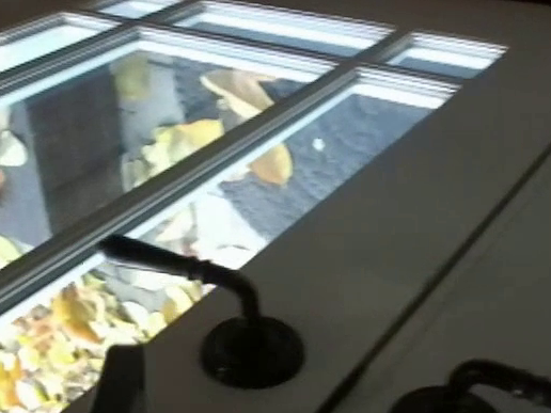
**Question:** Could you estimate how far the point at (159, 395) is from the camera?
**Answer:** 47.6 centimetres

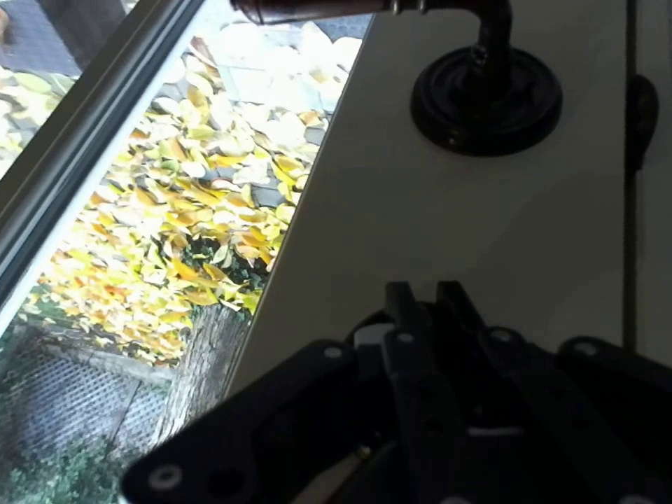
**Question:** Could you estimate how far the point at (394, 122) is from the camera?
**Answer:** 25.3 centimetres

